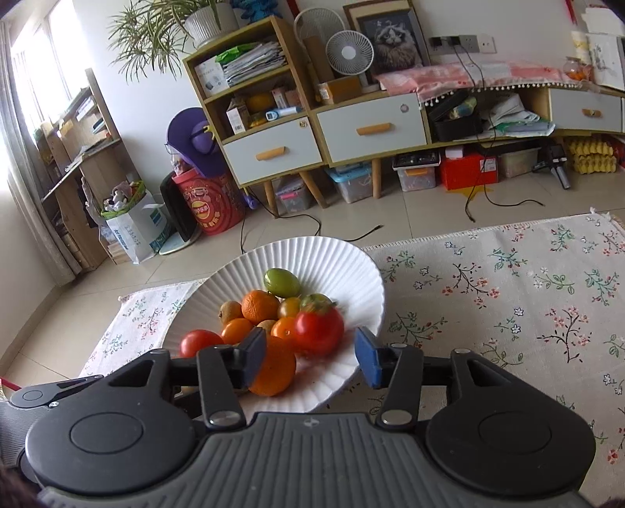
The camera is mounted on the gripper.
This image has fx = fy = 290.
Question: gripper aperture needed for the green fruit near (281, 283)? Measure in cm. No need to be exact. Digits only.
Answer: 3

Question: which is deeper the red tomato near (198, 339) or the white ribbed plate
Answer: white ribbed plate

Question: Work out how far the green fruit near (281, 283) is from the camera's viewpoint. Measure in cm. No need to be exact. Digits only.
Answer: 26

